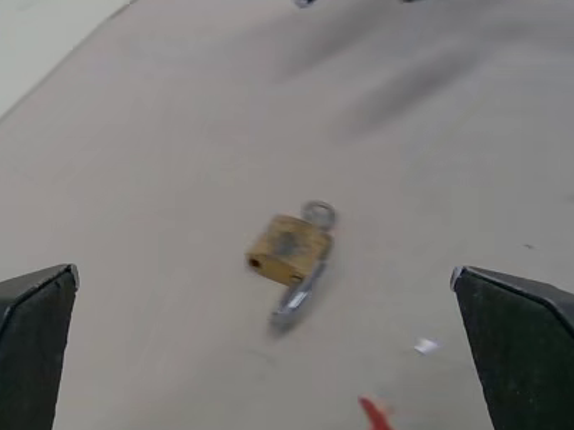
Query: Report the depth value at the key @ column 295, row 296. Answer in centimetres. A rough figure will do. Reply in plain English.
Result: The distance between the lens and the key @ column 295, row 296 is 19 centimetres.
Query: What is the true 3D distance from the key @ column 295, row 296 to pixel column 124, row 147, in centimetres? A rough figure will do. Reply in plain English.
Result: The Euclidean distance from the key @ column 295, row 296 to pixel column 124, row 147 measures 12 centimetres.
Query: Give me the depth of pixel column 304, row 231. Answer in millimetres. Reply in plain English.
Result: The estimated depth of pixel column 304, row 231 from the camera is 206 millimetres.
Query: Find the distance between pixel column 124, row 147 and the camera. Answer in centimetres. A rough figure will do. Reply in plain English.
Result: The camera sees pixel column 124, row 147 at a depth of 26 centimetres.
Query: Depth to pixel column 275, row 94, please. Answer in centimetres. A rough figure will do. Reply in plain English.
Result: From the viewpoint of this photo, pixel column 275, row 94 is 29 centimetres away.
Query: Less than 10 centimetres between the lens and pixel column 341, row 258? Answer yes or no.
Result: no
